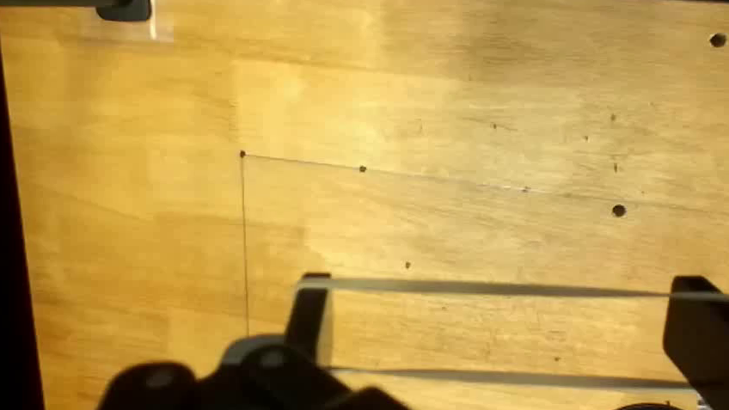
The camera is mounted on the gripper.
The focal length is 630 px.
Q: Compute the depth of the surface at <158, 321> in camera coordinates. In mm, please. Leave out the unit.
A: 599
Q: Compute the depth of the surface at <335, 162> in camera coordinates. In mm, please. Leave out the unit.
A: 506
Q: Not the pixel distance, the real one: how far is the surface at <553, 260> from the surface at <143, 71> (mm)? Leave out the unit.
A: 363
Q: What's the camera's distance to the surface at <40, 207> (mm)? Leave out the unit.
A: 592
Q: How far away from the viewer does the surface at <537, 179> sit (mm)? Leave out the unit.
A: 470
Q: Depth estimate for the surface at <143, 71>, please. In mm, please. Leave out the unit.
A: 523
